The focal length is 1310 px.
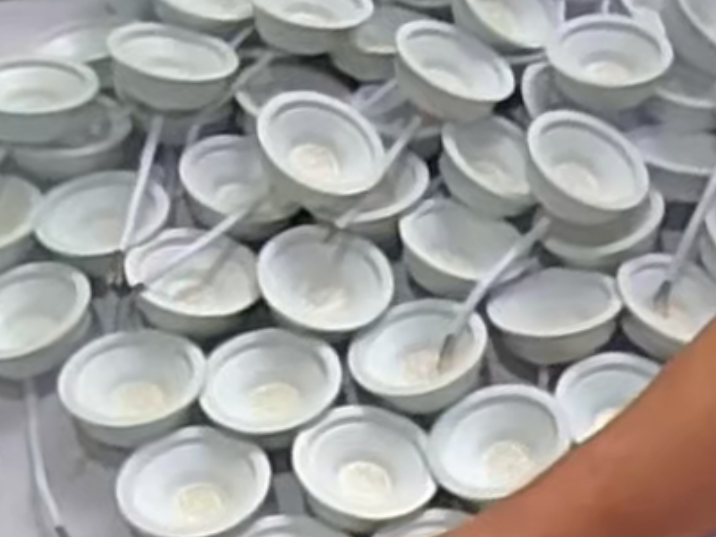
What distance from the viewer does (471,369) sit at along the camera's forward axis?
0.673 meters

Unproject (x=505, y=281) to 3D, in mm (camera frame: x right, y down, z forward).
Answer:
(81, 7, 709)

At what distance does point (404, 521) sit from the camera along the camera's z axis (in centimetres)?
62.9

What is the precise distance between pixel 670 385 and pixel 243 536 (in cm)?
27.2

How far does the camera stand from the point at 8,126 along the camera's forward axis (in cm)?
74.4

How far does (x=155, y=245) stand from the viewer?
0.726 meters

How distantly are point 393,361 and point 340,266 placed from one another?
0.065 meters

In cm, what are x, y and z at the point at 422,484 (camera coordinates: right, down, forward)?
(3.3, 10.8, 64.7)

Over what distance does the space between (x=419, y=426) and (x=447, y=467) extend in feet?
0.091

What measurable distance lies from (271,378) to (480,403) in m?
0.111

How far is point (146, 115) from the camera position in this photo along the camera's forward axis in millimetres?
768

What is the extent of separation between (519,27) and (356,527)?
13.10 inches

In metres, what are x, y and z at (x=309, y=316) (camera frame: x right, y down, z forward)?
(-0.025, 0.027, 0.704)

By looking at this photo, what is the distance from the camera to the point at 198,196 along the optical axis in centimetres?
76.1

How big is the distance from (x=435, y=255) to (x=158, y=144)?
177 millimetres

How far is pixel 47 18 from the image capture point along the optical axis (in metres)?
0.881

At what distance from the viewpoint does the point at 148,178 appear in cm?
76.4

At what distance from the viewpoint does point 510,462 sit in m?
0.646
